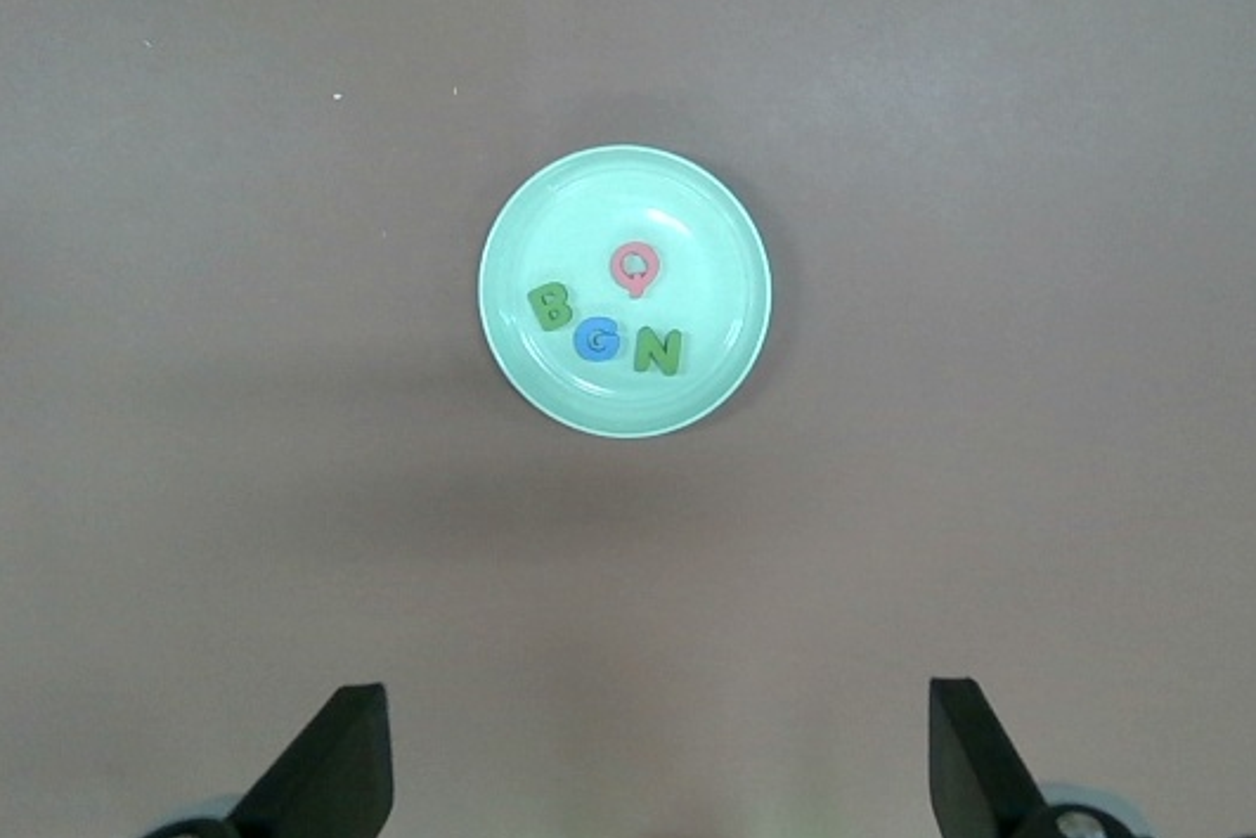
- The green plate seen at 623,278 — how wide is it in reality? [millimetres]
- 198 millimetres
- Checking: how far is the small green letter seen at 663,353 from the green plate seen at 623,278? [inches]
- 2.4 inches
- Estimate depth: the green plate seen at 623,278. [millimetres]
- 639 millimetres
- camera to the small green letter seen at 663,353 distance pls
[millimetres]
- 646 millimetres
